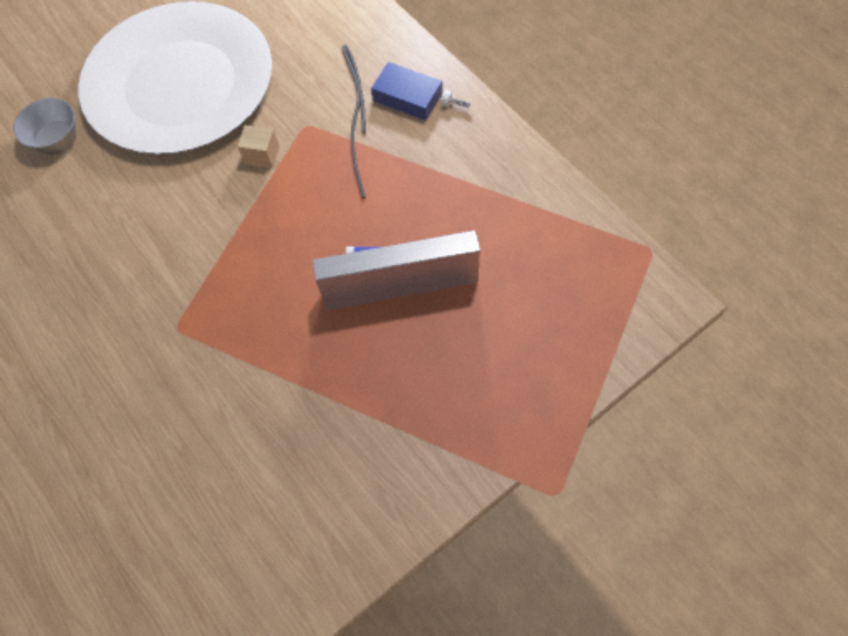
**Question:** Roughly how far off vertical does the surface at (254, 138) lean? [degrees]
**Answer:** 90

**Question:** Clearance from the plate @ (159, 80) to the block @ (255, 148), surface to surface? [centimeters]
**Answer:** 1.8

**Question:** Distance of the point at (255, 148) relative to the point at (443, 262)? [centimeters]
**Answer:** 28.9

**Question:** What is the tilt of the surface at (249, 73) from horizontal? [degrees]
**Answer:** 18

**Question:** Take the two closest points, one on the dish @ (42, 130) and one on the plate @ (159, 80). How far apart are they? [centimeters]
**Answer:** 1.1

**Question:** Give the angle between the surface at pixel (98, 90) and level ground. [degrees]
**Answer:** 19

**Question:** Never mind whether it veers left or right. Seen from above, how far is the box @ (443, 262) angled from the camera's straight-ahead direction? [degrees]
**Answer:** 84

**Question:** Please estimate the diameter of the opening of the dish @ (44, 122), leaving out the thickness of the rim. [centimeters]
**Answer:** 7.3

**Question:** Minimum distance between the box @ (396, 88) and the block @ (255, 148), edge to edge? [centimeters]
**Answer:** 13.5

